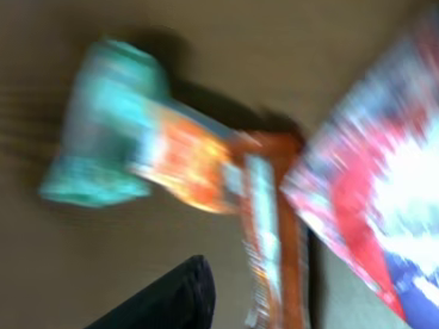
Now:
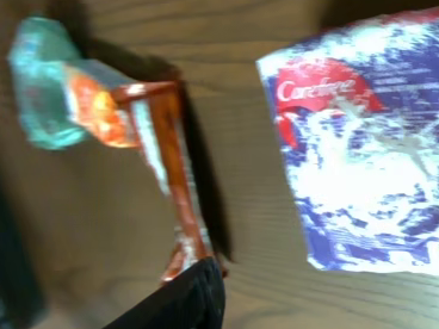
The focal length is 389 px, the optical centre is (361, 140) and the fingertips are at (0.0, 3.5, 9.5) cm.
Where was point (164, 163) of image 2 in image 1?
[278, 236]
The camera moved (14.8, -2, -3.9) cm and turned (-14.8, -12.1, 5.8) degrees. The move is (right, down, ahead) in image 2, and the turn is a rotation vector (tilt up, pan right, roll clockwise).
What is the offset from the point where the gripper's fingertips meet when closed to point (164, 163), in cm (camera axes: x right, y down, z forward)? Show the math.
In image 1: (278, 236)
Lens distortion: small
With the camera's turn undone = (278, 236) rotated by (14.8, 12.1, -5.8) degrees = (367, 136)
Shift in x = 367 - 164 = 203 px
Pixels from centre = 367 - 361 = 6 px
Depth = (focal length × move right - pixels from centre × move ahead) / shift = (389 × 14.8 - 6 × (-3.9)) / 203 = (5757.2 - (-23.4)) / 203 = 5780.6 / 203 = 28.5 cm
Right of the camera ≈ -14.6 cm
Down from the camera ≈ 1.7 cm
Offset = (right, down, depth) - fingertips = (-14.6, 1.7, 28.5) - (0.0, 3.5, 9.5) = (-14.6, -1.8, 19.0) cm
Would closing now pinch that exact spot? no
